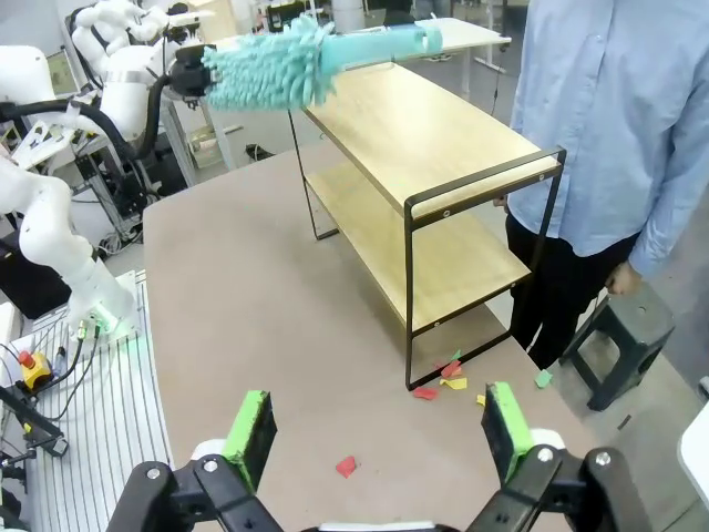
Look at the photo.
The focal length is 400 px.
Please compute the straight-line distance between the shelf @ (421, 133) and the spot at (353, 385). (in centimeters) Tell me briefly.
Best guess: 38.6 centimeters.
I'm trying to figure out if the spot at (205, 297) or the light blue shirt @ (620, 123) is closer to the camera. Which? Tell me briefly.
The light blue shirt @ (620, 123) is in front.
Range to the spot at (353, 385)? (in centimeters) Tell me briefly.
62.1 centimeters or so.
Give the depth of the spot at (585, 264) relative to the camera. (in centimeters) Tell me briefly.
It's 70.4 centimeters away.
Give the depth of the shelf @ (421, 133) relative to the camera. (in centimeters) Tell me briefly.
The shelf @ (421, 133) sits about 45.0 centimeters away.
